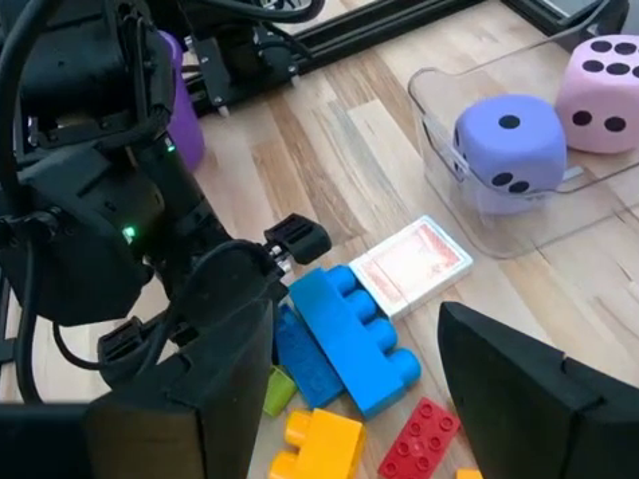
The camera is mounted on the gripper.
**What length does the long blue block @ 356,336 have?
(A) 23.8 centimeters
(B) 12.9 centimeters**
B

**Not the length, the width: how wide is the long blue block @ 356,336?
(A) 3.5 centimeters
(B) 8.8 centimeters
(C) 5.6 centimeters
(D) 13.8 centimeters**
C

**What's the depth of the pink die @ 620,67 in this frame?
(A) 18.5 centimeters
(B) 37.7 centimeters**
B

